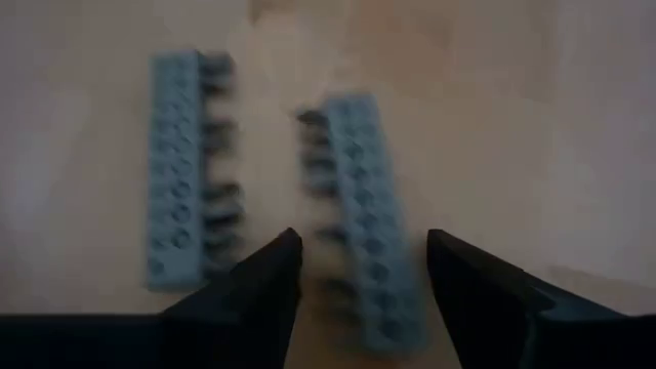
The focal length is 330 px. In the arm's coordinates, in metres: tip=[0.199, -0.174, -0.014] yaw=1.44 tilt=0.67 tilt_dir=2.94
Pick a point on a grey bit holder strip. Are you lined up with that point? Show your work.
Grey bit holder strip: pixel (344, 162)
Spot straight below the gripper: (361, 245)
Offset right in the picture ≈ -0.005 m
Offset up in the picture ≈ 0.026 m
Picture right, in the arm's axes = (cos(yaw), sin(yaw)) = (cos(1.44), sin(1.44)) = (0.130, 0.991)
Picture up, in the arm's axes = (-sin(yaw), cos(yaw)) = (-0.991, 0.130)
Move = offset right · picture right + offset up · picture up = -0.005 · (0.130, 0.991) + 0.026 · (-0.991, 0.130) = (-0.026, -0.002) m
Goal = tip + move = (0.199, -0.174) + (-0.026, -0.002) = (0.173, -0.176) m
Length of the move = √((-0.026)² + (-0.002)²) = 0.026 m
Lined up (within 0.02 m)? 0.026 ≥ 0.02, so no
